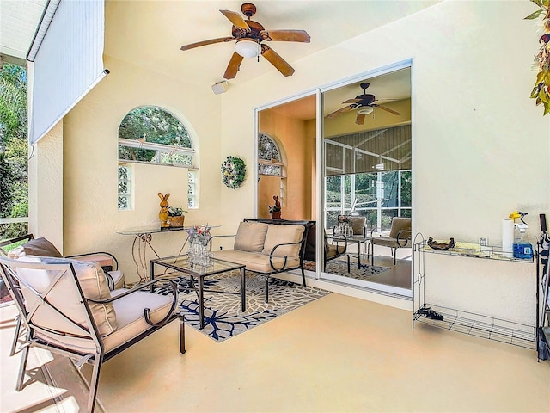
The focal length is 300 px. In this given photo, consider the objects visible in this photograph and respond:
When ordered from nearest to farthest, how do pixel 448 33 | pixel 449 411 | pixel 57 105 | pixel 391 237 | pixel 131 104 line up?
pixel 449 411
pixel 57 105
pixel 448 33
pixel 391 237
pixel 131 104

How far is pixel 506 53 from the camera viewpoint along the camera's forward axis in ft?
8.79

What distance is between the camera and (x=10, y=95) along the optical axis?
3.62 m

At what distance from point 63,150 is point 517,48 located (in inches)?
197

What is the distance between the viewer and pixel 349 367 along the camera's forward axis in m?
2.18

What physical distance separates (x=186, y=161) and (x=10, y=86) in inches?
93.8

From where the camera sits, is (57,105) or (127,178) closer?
(57,105)

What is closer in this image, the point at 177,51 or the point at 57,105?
the point at 57,105

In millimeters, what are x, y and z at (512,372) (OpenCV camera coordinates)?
(1707, 1189, 2139)

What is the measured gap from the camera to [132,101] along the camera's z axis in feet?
14.6

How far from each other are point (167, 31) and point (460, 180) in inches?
145

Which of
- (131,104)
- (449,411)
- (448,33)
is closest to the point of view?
(449,411)

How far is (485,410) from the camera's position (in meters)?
1.75

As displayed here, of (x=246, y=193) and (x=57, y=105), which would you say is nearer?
(x=57, y=105)

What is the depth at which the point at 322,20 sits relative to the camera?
3346 mm

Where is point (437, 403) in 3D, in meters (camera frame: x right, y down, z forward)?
(0.99, 1.19, 1.81)

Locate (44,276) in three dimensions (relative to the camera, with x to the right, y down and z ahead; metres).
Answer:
(-1.30, 0.39, 1.67)

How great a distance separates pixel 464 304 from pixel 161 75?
5.10 meters

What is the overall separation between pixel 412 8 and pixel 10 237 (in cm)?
534

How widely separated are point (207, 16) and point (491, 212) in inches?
138

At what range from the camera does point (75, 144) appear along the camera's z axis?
12.8ft

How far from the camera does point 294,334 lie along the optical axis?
8.87 feet

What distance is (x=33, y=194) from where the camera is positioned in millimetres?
3537
